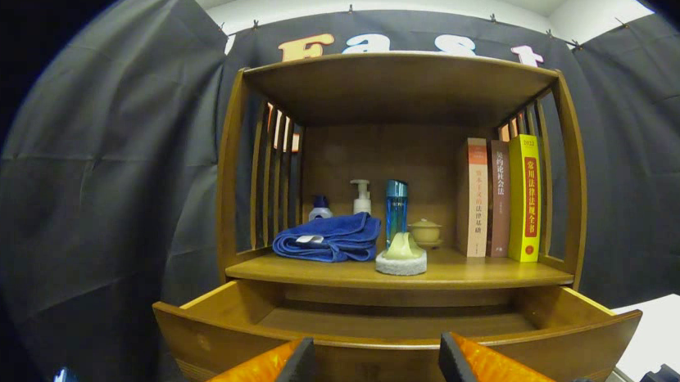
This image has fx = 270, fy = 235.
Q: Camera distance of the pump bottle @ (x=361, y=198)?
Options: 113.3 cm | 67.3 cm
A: 67.3 cm
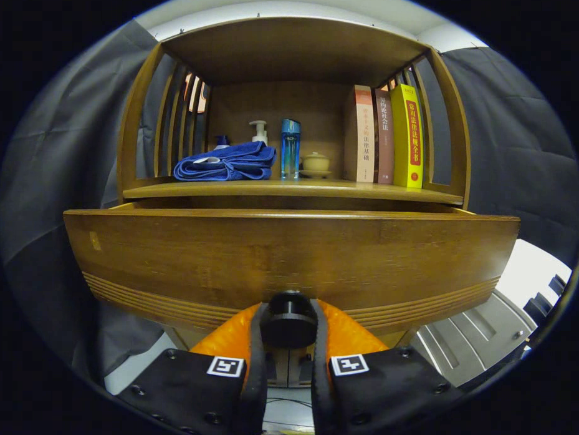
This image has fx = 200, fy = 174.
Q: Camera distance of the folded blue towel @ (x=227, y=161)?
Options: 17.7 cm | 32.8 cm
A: 32.8 cm
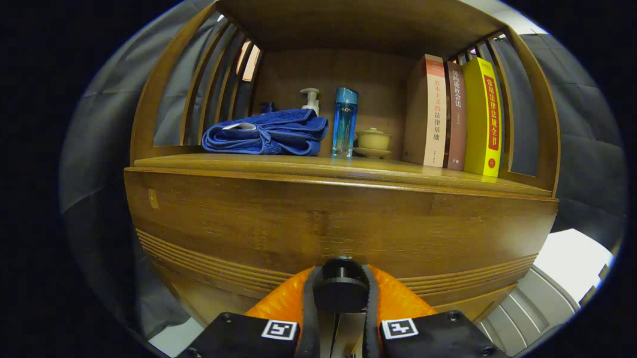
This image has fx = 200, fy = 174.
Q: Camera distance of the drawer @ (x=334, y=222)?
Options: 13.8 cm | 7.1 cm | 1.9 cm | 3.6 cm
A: 13.8 cm
